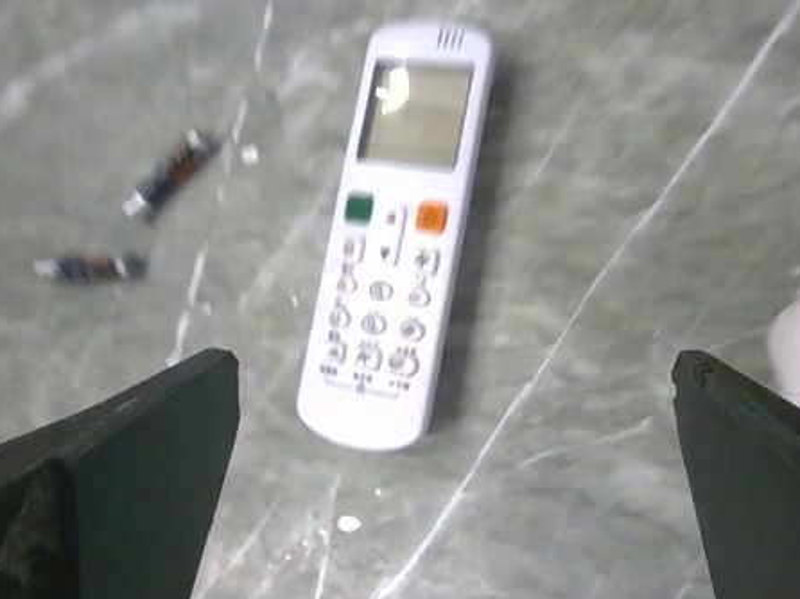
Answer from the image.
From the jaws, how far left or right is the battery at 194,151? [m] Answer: left: 0.106 m
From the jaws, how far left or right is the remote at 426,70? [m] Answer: left: 0.013 m
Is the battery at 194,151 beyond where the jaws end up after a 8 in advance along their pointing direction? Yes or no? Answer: no
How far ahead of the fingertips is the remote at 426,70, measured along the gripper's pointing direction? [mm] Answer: 141 mm
